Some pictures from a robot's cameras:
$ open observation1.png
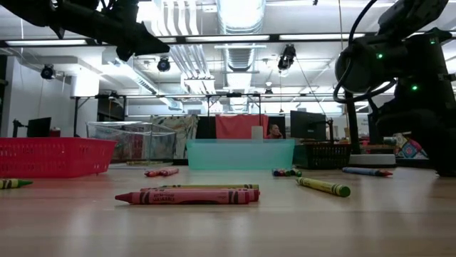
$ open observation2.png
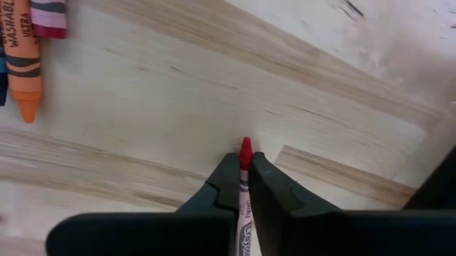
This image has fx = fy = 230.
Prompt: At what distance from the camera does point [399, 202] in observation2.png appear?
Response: 13.4 cm

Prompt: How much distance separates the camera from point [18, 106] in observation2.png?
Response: 7.6 cm

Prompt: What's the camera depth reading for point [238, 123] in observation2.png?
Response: 9.6 cm

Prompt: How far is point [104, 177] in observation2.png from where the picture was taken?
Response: 9.6 cm

